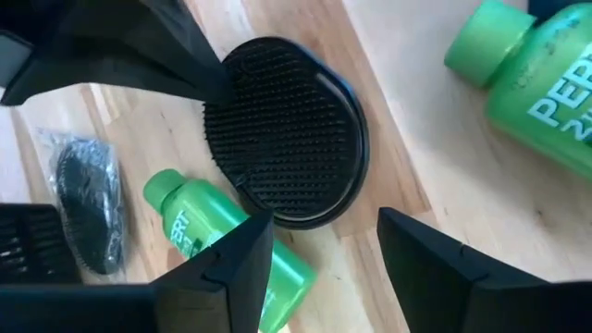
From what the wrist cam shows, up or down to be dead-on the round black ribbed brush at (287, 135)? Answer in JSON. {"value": "up"}
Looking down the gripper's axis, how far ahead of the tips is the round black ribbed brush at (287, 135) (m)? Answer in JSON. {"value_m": 0.042}
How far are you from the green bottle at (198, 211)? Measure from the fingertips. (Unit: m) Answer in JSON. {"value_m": 0.071}
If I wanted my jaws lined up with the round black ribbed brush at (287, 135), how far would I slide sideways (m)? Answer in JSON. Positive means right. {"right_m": -0.018}
